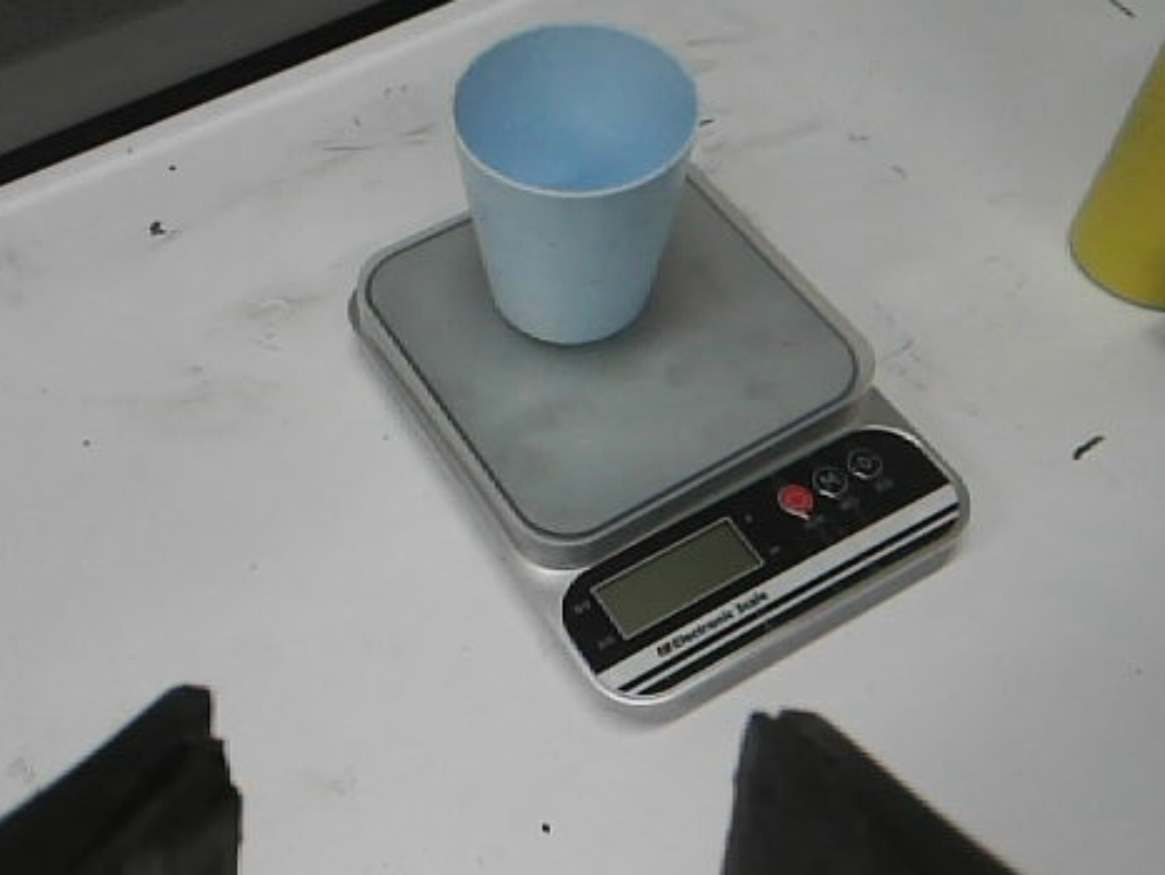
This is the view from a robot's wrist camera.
The depth of the cup at column 571, row 116 is 403 millimeters.
For the cup at column 571, row 116, the width is 64 millimeters.
The z-distance from the camera to the scale at column 706, row 491 is 404 millimeters.
In real life, the cup at column 571, row 116 is about 100 millimeters long.
The distance separating the cup at column 571, row 116 and the scale at column 706, row 491 is roughly 131 millimeters.
